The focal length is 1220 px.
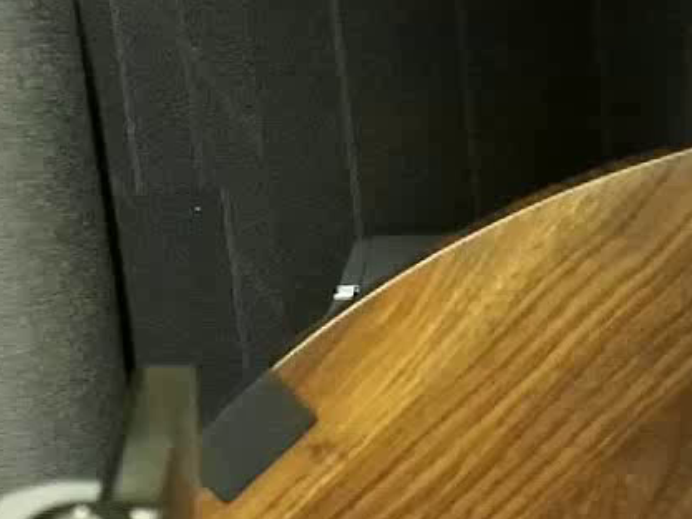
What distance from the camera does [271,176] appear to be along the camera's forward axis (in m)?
1.287

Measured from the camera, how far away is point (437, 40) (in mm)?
1249

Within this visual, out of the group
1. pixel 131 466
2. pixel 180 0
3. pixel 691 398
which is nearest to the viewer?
pixel 131 466

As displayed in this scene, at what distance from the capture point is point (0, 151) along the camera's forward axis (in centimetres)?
110.6

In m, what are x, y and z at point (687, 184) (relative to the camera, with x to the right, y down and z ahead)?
(0.116, -0.025, 0.420)

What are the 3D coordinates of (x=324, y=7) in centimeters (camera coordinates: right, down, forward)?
(-2.3, -25.9, 125.3)

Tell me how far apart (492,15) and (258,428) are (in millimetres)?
866

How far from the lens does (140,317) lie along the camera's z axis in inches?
52.23

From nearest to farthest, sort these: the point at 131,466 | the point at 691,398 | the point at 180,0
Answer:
the point at 131,466
the point at 691,398
the point at 180,0

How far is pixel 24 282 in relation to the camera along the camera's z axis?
112.9 cm

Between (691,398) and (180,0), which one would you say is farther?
(180,0)

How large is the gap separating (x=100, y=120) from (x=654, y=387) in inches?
37.62

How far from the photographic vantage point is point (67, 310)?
1.160 metres

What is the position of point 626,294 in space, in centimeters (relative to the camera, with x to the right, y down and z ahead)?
(9.7, 1.2, 42.9)

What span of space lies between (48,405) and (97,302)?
113 mm

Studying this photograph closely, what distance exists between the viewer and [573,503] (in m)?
0.447

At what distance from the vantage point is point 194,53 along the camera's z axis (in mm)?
1273

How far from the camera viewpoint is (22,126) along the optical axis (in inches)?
43.93

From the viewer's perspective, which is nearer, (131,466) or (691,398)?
(131,466)

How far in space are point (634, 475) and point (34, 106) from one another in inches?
32.17

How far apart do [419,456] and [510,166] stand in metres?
0.846

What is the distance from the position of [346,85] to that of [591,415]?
863mm
